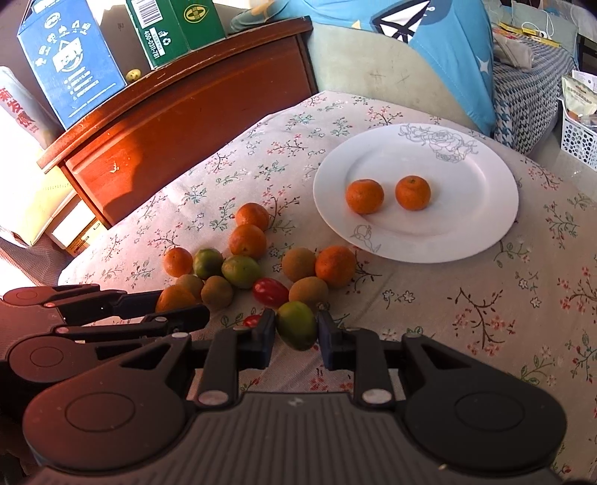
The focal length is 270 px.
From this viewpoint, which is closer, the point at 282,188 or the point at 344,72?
the point at 282,188

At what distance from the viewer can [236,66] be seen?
1.186ft

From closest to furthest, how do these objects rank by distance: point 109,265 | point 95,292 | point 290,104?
point 95,292 < point 109,265 < point 290,104

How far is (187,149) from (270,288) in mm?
311

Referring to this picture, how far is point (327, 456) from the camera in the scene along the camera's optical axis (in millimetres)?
40

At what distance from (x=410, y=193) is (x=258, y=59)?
348mm

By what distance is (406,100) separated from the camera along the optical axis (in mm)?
338

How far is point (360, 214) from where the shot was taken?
23.8 centimetres

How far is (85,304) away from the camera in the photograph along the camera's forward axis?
150mm

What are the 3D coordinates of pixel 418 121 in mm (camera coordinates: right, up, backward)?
(163, 170, -309)

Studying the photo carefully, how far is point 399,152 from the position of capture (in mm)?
283

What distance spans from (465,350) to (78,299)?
262 millimetres

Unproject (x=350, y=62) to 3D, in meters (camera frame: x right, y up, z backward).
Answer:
(0.092, 0.304, -0.368)

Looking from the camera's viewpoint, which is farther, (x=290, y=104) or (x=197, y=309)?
(x=290, y=104)

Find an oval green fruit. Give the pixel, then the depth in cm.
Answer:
[297,325], 13.4 cm

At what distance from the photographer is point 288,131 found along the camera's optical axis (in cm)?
38.8

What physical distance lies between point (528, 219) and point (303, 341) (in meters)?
0.229

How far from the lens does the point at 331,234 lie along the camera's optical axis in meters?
0.243
